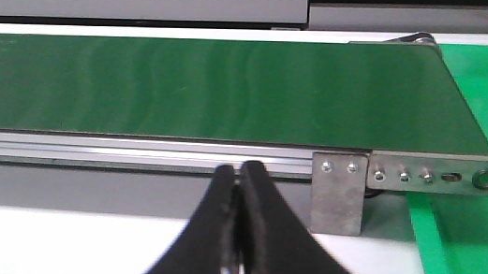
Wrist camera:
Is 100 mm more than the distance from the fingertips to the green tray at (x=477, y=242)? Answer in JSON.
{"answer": false}
